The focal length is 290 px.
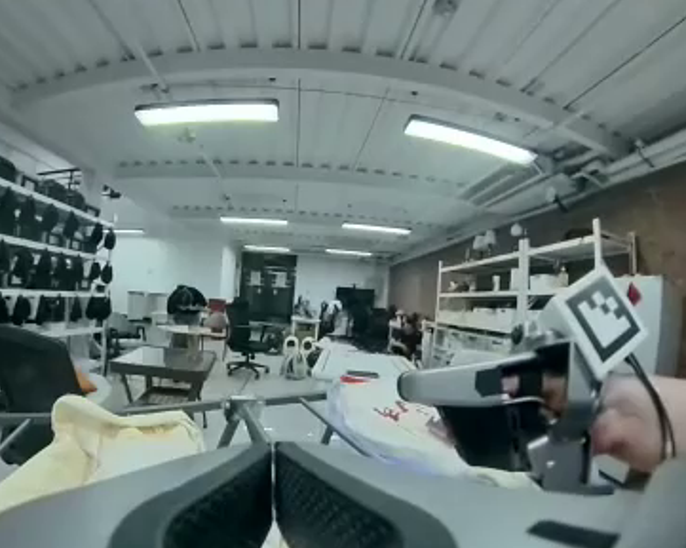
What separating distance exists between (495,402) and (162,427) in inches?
19.54

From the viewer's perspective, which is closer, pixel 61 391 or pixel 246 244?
pixel 61 391

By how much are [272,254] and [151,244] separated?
7.542 ft

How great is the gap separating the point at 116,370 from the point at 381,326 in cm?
473.0

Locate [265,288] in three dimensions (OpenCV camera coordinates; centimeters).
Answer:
(-147.3, 26.5, 531.0)

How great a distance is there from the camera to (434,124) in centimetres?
216.8

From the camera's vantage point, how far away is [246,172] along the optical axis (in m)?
3.678

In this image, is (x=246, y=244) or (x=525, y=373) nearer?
(x=525, y=373)

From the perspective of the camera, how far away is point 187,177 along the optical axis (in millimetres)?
3507

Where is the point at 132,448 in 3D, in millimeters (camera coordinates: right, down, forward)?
(-319, 277, 319)

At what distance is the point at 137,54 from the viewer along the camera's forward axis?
1.542m

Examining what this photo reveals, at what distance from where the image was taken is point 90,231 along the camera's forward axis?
2.390 meters

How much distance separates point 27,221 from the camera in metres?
1.463

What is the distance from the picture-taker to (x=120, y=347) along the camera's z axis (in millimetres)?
2588

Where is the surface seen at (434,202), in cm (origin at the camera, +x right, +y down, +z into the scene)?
(148.3, -114.4, 466.8)

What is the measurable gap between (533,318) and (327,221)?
3371 millimetres

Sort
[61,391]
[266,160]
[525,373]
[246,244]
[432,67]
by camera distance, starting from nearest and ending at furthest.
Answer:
[525,373] → [61,391] → [432,67] → [266,160] → [246,244]

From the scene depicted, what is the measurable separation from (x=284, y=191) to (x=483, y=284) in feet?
11.079

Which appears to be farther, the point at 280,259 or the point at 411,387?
the point at 280,259

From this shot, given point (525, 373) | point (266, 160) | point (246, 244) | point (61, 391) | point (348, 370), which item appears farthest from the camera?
point (246, 244)

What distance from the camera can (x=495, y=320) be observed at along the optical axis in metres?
3.549

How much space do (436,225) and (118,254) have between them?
592.2 cm

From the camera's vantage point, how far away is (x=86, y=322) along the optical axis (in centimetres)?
235.2
